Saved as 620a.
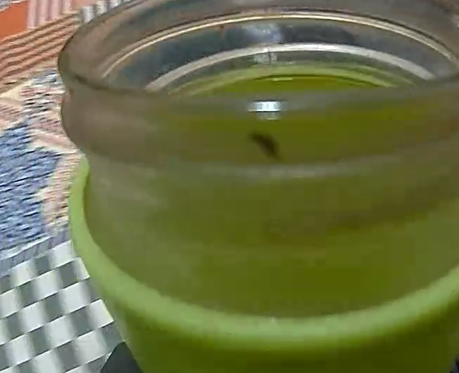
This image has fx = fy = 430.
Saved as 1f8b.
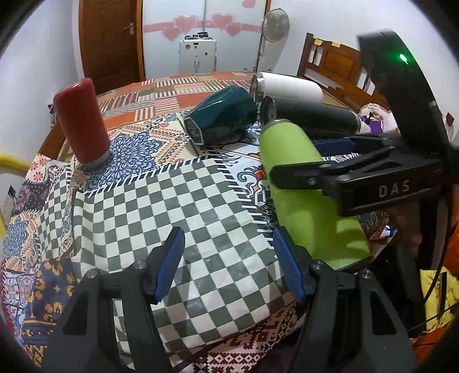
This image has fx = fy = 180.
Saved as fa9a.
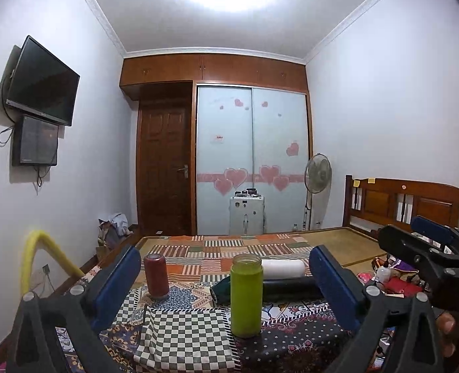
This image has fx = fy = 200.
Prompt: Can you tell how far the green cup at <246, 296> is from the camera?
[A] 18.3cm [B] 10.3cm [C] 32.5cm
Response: [C]

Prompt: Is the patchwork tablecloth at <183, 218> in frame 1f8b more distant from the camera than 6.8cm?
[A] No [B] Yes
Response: [B]

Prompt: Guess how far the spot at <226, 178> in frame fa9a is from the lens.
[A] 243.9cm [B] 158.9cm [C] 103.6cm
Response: [A]

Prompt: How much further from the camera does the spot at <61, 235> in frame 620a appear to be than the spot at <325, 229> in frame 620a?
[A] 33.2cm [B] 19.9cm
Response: [B]

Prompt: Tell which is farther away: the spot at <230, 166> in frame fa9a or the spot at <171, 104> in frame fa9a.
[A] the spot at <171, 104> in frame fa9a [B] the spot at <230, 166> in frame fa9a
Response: [A]

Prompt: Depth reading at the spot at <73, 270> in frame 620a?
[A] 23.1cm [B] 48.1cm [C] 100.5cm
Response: [A]

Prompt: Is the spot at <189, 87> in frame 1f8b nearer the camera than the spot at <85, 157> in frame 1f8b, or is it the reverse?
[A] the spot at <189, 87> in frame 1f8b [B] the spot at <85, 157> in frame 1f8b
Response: [B]

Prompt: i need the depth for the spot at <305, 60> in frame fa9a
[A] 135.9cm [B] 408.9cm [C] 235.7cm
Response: [C]

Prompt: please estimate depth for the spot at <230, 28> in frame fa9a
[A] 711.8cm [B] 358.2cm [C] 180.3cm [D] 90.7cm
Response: [C]

